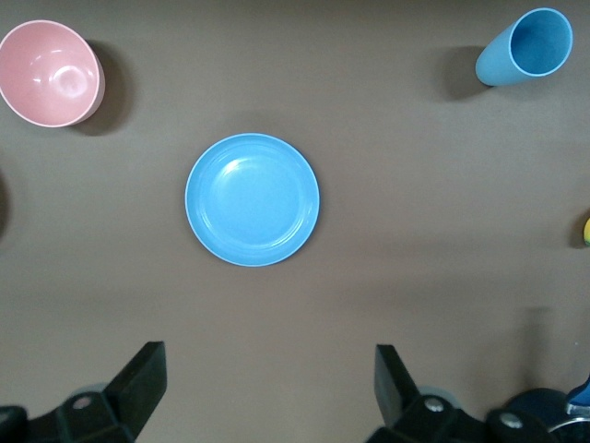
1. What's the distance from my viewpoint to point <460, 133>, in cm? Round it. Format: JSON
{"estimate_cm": 54}
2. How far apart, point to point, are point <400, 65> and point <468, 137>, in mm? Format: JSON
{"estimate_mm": 152}
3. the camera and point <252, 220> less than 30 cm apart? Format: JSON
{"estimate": false}
